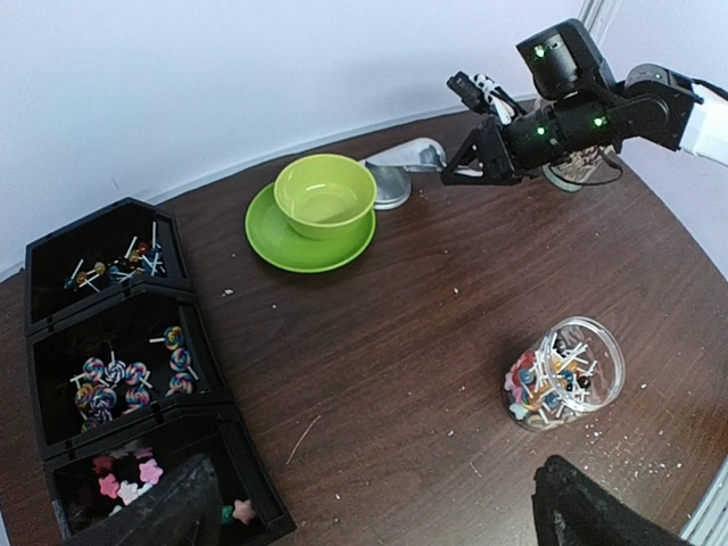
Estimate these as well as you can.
When the cup is moved to the black tray at <132, 317>, does it go right or left in the photo? -> left
Which way along the image's horizontal axis does the cup need to go to meet the jar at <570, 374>? Reply with left or right. -> right
Is the width of the cup larger than 50 millimetres? Yes or no? -> yes
Image-space vertical direction needed to move the black tray at <132, 317> onto the cup: up or down? -> up
Which vertical direction in the frame gets the jar over to the cup? -> up
